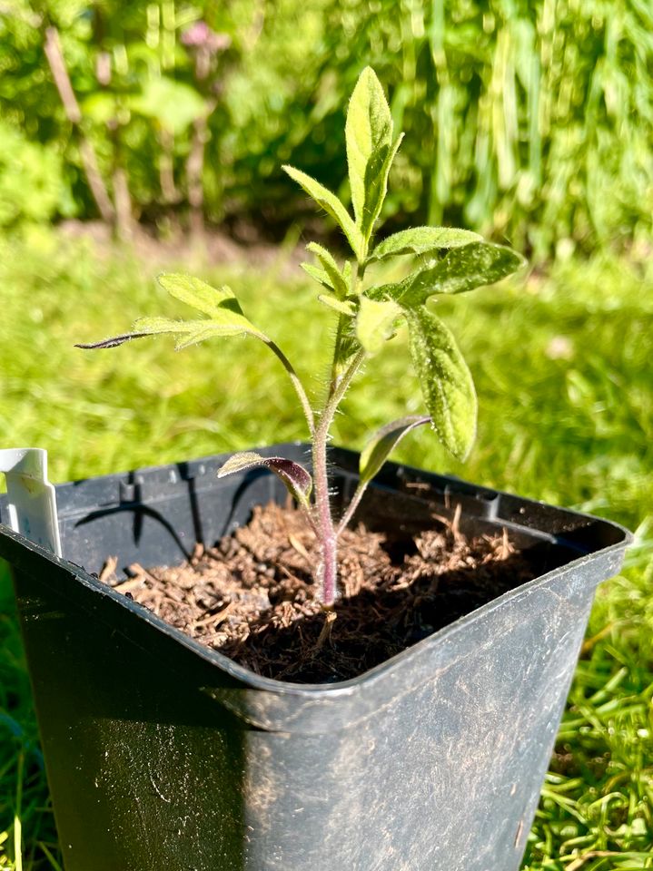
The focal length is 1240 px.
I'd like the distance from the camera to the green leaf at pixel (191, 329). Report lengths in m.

0.22 meters

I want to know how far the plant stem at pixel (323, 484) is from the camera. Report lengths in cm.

25 centimeters

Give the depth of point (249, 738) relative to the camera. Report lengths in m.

0.21 meters

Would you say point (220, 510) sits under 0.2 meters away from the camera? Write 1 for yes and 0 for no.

0

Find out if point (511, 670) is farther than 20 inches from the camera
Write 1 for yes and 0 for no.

0

